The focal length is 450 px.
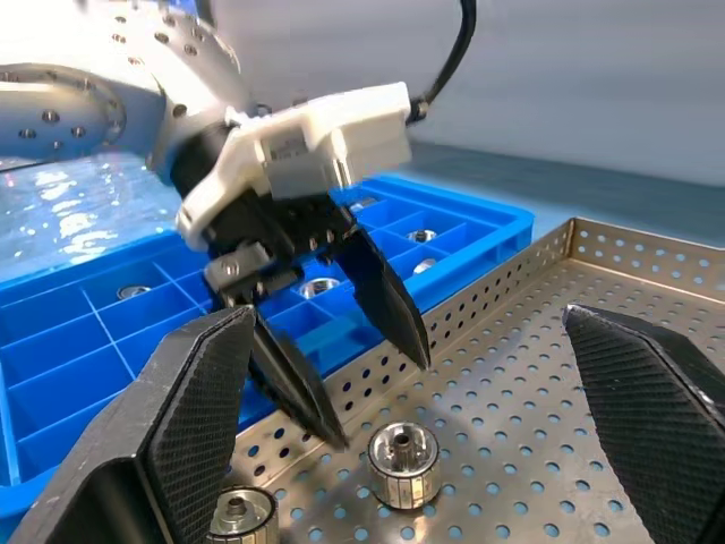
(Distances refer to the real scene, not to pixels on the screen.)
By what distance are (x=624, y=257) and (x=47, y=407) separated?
0.423 m

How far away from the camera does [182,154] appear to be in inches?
7.88

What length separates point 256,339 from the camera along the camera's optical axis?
0.181m

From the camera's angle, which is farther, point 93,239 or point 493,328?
point 93,239

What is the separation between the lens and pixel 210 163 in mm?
195

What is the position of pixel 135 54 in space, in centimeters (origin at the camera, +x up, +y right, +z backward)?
(9.2, -8.9, -18.5)

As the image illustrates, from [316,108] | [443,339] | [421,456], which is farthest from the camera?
[443,339]

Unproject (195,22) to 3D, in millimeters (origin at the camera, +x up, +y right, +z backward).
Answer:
(120, -72, -208)

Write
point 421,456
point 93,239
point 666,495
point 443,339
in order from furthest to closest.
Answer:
point 93,239 → point 443,339 → point 421,456 → point 666,495

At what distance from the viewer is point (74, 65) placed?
0.165m

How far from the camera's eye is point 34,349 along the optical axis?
28.8 centimetres

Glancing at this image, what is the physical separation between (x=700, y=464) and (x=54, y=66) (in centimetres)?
21.1

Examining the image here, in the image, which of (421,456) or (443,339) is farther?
(443,339)

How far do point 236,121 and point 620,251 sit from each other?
326 millimetres

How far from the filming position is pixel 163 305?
0.338m

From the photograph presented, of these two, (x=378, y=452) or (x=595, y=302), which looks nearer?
(x=378, y=452)

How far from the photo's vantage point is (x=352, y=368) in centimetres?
24.1

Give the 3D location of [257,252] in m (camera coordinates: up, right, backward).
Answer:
(0.010, -0.038, -0.185)

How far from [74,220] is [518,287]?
588mm

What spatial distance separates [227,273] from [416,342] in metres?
0.103

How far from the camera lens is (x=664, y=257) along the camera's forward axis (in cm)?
34.3

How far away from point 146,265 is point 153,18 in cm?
22.6

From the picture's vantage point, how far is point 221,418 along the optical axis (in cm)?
7.7
